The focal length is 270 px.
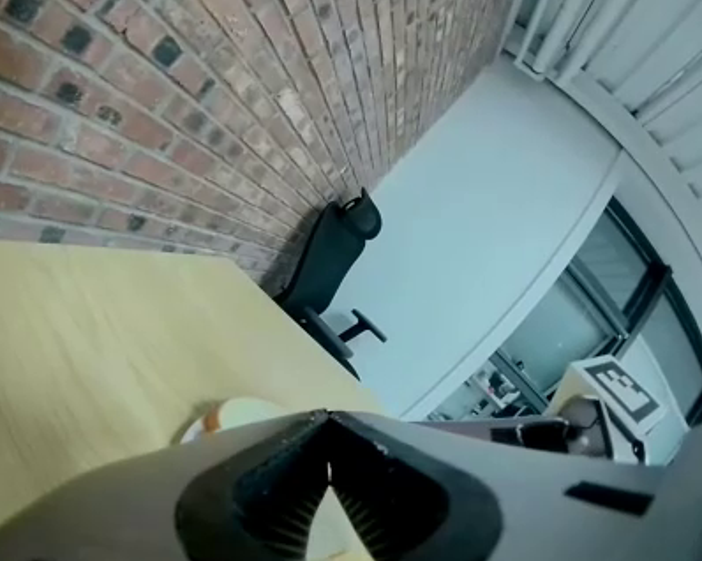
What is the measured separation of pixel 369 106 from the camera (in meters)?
0.834

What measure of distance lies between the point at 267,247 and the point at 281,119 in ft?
1.796

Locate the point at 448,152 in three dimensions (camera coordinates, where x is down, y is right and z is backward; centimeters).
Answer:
(-77.2, 60.2, -148.9)

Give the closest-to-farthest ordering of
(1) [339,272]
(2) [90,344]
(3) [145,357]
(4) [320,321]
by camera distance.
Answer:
(2) [90,344]
(3) [145,357]
(4) [320,321]
(1) [339,272]

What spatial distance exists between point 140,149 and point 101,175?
8.1 centimetres

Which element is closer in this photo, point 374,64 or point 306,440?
point 306,440

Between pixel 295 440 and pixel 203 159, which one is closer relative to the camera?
pixel 295 440

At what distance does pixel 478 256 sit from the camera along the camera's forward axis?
146.2cm

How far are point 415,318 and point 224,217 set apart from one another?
3.824 ft

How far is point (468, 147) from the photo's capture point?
4.827ft

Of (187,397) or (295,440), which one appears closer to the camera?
(295,440)

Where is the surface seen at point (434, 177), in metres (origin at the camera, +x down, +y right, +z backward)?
(-0.611, 0.503, -1.500)

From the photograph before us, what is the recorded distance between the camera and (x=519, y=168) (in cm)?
142.8

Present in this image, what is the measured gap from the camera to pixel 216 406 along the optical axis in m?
0.208

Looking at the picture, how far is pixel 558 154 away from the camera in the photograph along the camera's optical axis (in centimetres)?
139.0

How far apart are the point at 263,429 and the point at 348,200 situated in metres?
1.354

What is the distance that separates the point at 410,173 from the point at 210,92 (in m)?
1.325

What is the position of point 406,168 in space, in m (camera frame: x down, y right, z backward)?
(-0.673, 0.341, -1.524)

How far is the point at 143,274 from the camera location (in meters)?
0.277

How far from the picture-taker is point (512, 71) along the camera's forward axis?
142.2 cm

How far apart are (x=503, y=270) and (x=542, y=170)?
69.6cm

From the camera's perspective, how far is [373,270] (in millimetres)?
1542

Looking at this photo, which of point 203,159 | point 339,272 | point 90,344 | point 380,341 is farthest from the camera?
point 380,341
